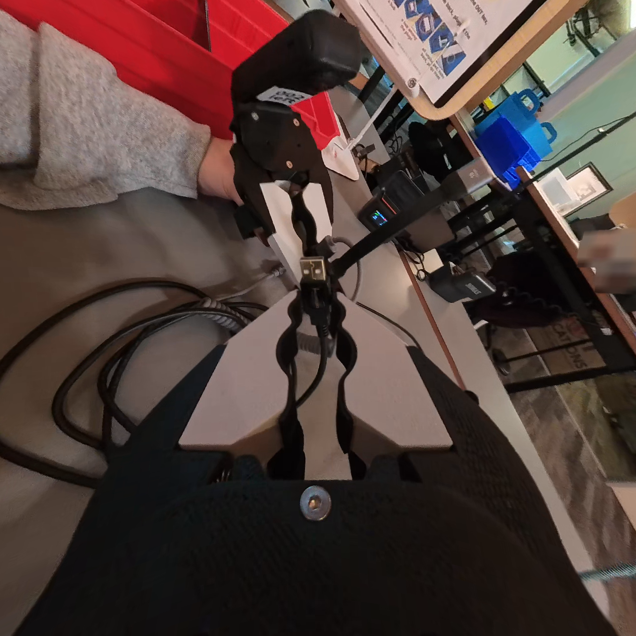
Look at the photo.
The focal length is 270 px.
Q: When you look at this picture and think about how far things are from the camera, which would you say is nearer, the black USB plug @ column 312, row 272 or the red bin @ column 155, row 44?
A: The black USB plug
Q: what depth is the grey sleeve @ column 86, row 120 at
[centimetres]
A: Around 18.1cm
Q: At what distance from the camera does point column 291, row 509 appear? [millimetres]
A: Around 49mm
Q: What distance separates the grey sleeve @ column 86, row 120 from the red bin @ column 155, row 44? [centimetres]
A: Around 10.3cm
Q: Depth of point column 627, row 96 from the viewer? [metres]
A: Around 2.494m
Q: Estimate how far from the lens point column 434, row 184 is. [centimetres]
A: Around 297.1cm
